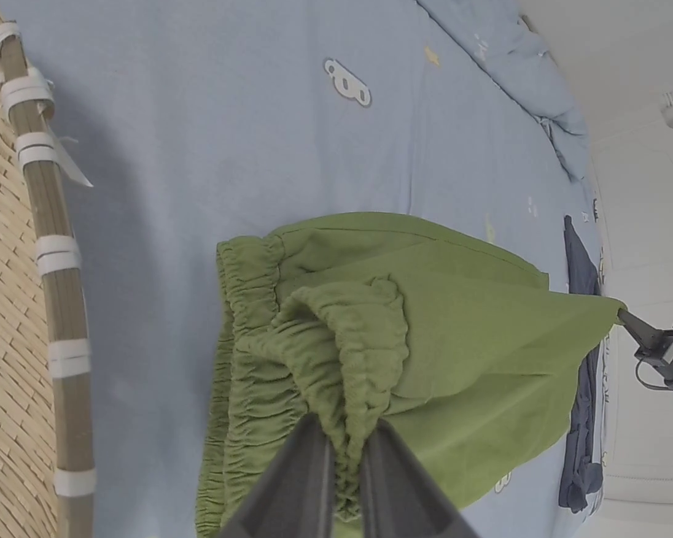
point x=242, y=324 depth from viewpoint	14.7 cm
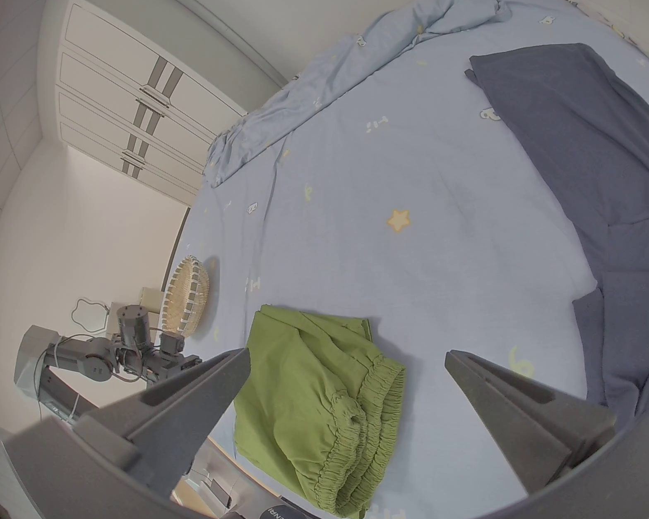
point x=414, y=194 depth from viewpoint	28.0 cm
